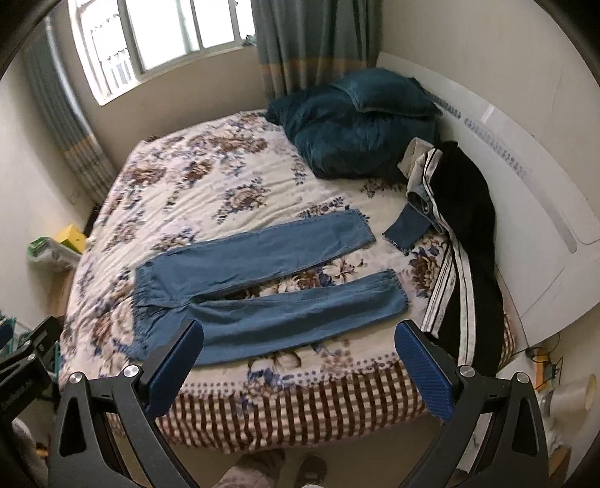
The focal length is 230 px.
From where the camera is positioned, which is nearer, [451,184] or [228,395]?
[228,395]

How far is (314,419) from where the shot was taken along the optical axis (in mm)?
388

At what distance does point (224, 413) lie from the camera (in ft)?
1.312

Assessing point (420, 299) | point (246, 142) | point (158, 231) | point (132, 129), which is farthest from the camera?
point (132, 129)

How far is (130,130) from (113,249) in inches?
54.97

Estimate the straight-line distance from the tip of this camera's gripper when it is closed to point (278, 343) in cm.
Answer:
40.5

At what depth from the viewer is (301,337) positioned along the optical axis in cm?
50.3

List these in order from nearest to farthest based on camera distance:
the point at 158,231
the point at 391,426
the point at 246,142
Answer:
the point at 391,426
the point at 158,231
the point at 246,142

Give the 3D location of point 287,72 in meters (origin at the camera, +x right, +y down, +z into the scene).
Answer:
(-0.067, -1.233, 1.190)

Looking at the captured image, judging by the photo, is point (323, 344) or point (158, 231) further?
point (158, 231)

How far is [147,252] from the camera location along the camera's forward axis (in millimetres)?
646

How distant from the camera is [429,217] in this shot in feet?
2.150

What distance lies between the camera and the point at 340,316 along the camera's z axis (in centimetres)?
51.9

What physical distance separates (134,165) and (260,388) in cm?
132.1

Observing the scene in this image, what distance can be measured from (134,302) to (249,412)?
454 millimetres

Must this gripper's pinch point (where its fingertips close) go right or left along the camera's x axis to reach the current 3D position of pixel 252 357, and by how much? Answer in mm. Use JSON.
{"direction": "left", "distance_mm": 104}

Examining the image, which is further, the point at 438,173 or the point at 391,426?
the point at 438,173

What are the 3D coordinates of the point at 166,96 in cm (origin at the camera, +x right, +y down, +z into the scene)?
(-98.9, -119.8, 120.8)

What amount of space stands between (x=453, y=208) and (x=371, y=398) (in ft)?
1.942

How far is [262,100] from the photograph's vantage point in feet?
4.704

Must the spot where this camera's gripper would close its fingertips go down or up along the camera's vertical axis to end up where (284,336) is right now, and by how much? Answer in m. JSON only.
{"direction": "down", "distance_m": 0.152}

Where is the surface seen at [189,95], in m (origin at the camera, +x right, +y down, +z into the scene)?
(-0.807, -1.190, 1.264)

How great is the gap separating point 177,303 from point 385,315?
52.7 cm

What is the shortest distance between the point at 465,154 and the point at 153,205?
1.227 meters

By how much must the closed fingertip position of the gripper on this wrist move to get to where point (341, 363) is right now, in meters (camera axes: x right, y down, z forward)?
(0.096, 0.206, 0.338)

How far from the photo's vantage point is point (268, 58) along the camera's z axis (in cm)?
111.0

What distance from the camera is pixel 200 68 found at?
3.648 ft
